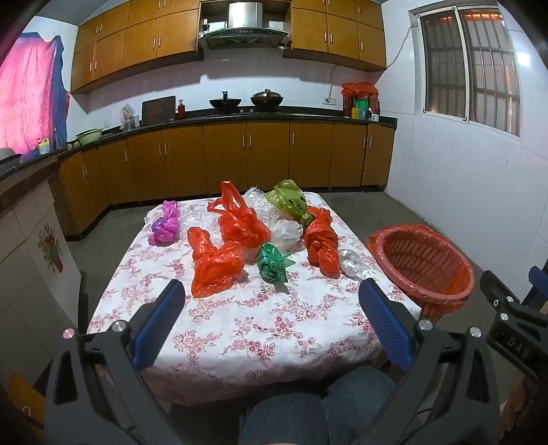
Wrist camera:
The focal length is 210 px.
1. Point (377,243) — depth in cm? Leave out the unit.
44.1
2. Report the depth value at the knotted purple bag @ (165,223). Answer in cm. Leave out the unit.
44.5
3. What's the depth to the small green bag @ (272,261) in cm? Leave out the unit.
35.2
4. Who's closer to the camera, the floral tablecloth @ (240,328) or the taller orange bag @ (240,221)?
floral tablecloth
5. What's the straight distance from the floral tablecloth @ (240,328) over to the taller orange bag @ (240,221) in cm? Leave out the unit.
19.6
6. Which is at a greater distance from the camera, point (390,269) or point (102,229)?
point (102,229)
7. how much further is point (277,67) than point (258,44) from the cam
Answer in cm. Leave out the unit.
26.3
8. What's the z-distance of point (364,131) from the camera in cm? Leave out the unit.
180.8
